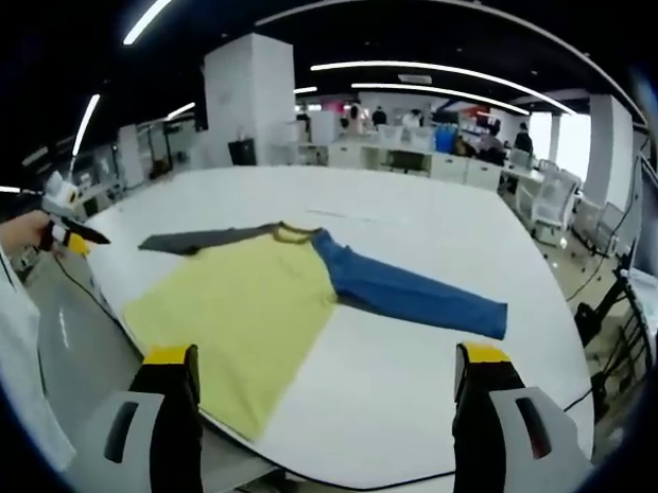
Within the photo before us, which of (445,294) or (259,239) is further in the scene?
(259,239)

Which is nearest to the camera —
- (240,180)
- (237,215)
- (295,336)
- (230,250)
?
(295,336)

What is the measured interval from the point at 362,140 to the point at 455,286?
2.606 m

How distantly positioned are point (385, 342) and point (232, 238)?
1.485ft

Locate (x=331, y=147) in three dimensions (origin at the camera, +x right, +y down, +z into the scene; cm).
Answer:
(3.3, -114.8, 244.7)

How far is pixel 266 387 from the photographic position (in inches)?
8.94

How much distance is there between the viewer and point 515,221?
0.622m

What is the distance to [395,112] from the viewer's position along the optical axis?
6.851 metres

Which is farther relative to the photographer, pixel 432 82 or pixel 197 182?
pixel 432 82

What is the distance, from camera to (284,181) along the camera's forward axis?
100.6 cm

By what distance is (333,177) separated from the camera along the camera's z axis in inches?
40.62

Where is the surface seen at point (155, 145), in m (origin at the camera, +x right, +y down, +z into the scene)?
(-5.616, -3.310, 5.157)

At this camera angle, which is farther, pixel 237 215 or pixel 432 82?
pixel 432 82

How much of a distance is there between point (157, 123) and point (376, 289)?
833.3 centimetres

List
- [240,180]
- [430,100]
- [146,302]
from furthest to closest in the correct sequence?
[430,100], [240,180], [146,302]

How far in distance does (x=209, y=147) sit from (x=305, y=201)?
3.278 meters

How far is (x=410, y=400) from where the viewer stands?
20.5 cm

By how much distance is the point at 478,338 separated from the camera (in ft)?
0.866

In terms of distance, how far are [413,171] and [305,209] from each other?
2.932m

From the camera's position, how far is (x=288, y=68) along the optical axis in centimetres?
275.3

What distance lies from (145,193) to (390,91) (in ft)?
27.081

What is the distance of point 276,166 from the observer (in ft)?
4.360

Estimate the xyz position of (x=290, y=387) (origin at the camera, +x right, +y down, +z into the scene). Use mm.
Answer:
(-46, 169, 229)
